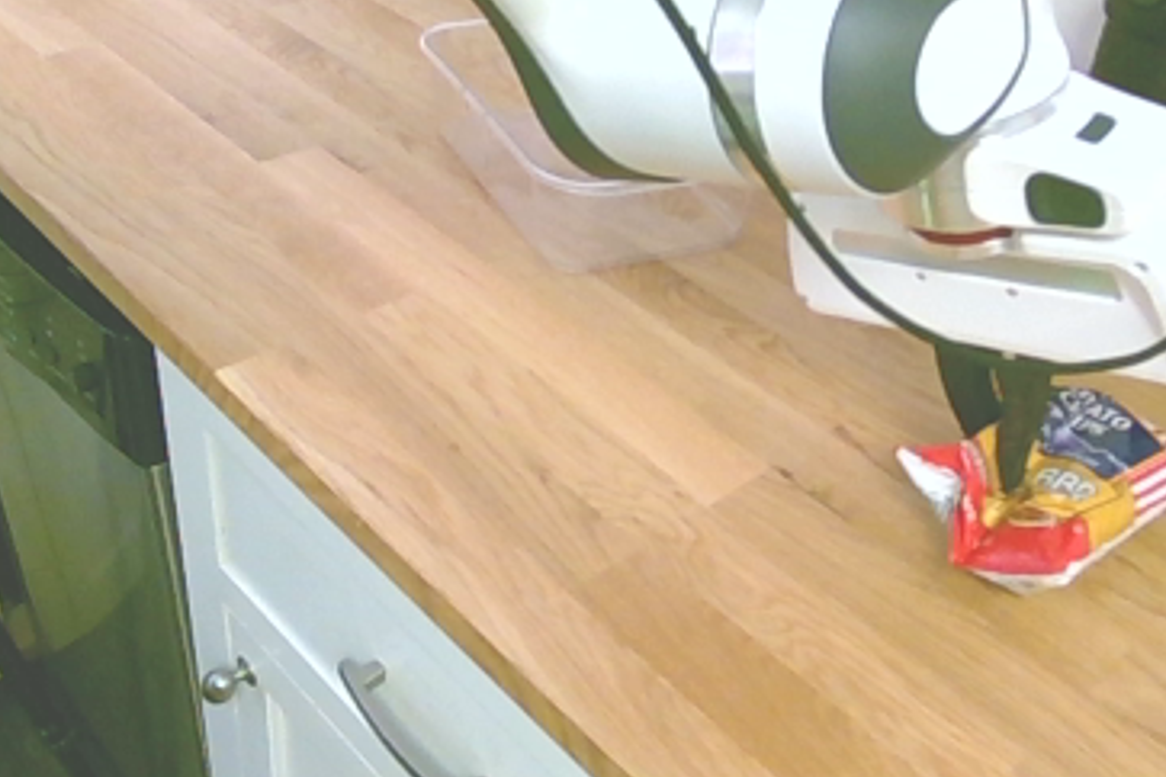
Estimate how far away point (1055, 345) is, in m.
0.55
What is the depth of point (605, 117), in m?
0.47
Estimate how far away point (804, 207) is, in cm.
60.1
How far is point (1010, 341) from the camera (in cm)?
56.5
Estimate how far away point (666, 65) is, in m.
0.44
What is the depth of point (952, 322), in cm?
58.1
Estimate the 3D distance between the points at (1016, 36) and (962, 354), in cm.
19.8
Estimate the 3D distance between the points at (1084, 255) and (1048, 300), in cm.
3.1
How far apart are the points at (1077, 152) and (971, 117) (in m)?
0.08
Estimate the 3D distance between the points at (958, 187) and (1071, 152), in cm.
4.3
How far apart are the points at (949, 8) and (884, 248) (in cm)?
19.5
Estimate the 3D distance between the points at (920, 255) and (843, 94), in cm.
19.1
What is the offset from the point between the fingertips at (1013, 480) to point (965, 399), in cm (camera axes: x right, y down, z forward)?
-3.2, -4.1, -2.6
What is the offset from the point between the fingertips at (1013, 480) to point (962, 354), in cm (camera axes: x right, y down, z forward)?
-3.9, -6.2, -4.2
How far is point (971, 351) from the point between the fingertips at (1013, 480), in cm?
8.7
